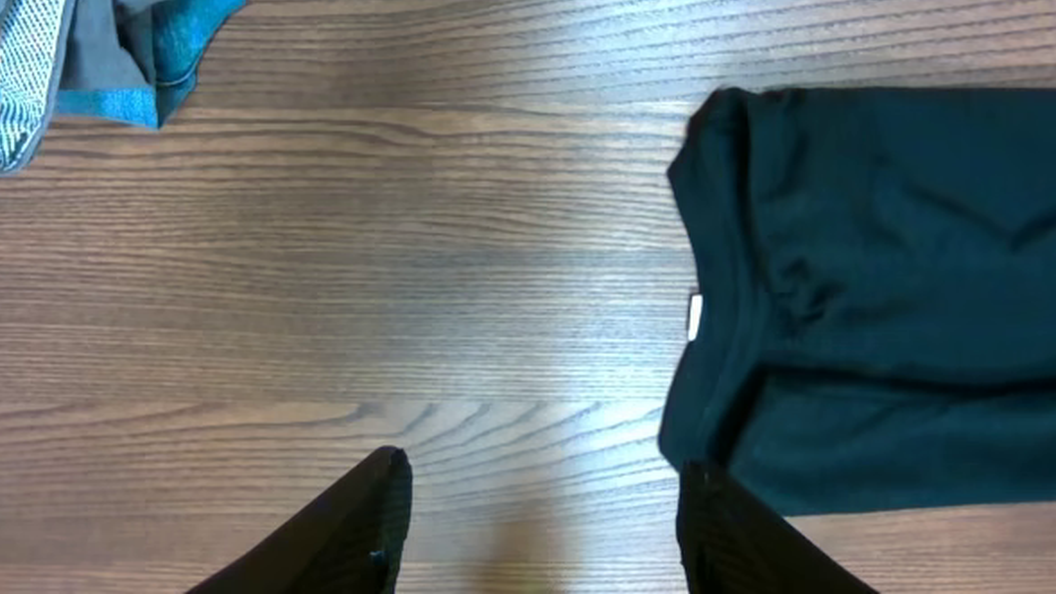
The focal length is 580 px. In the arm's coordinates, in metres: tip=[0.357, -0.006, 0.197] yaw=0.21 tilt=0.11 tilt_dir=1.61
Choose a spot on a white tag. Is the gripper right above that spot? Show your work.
White tag: pixel (696, 297)
Going straight down, the gripper lands at: (540, 197)
Gap right in the image ≈ 0.083 m
Gap up in the image ≈ -0.053 m
Image right, in the arm's axes = (cos(yaw), sin(yaw)) = (cos(0.21), sin(0.21)) = (0.978, 0.208)
Image up, in the arm's axes = (-sin(yaw), cos(yaw)) = (-0.208, 0.978)
Move = gap right · image right + gap up · image up = 0.083 · (0.978, 0.208) + (-0.053) · (-0.208, 0.978) = (0.092, -0.035) m
Target = tip + move = (0.357, -0.006) + (0.092, -0.035) = (0.449, -0.041) m
Distance to move = √(0.092² + (-0.035)²) = 0.098 m
Lined up (within 0.02 m)? 0.098 ≥ 0.02, so no
